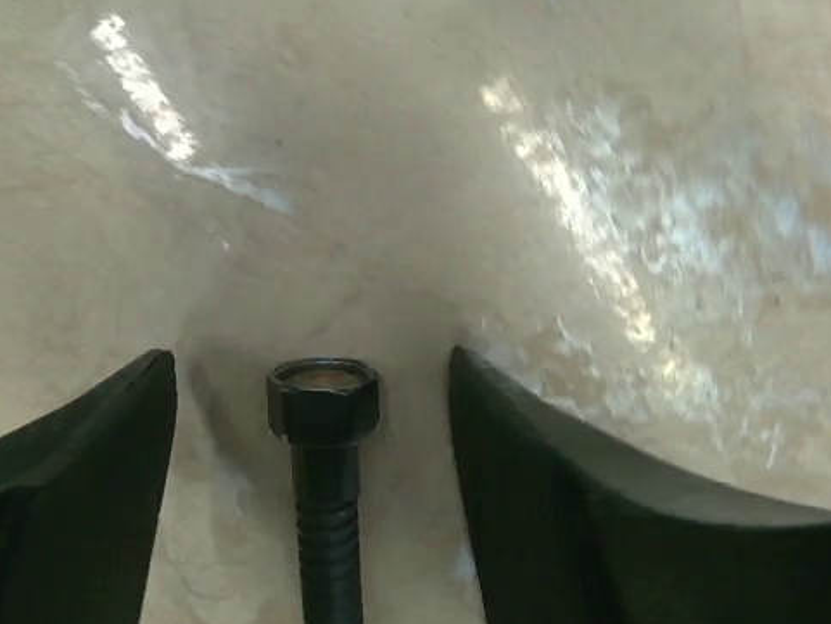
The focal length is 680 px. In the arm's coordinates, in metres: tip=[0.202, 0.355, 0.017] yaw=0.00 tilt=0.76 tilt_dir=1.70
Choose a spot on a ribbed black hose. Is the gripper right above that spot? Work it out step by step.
Ribbed black hose: pixel (332, 583)
Where the gripper would land: (309, 363)
Offset right in the image ≈ 0.006 m
Offset up in the image ≈ -0.048 m
Image right, in the arm's axes = (cos(yaw), sin(yaw)) = (cos(0.00), sin(0.00)) = (1.000, 0.000)
Image up, in the arm's axes = (-sin(yaw), cos(yaw)) = (0.000, 1.000)
Move = offset right × image right + offset up × image up = 0.006 × (1.000, 0.000) + (-0.048) × (0.000, 1.000) = (0.006, -0.048) m
New position = tip + move = (0.202, 0.355) + (0.006, -0.048) = (0.208, 0.307) m
Distance to move = √(0.006² + (-0.048)²) = 0.048 m
Lined up (within 0.02 m)? 0.048 ≥ 0.02, so no
